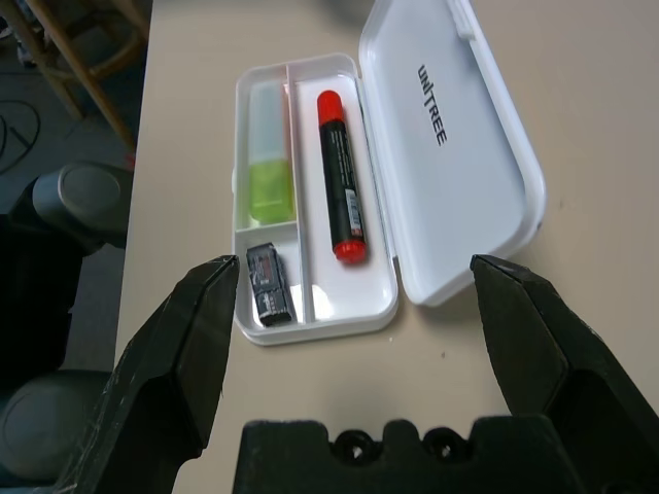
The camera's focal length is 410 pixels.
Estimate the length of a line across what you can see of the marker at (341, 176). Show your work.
True span ≈ 1.7 cm
Edges: (326, 178), (354, 175)
Span in the image = √((354 - 326)² + (178 - 175)²) = 28 px
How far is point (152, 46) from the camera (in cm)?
33.8
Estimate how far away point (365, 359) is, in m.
0.200
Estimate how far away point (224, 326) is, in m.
0.107
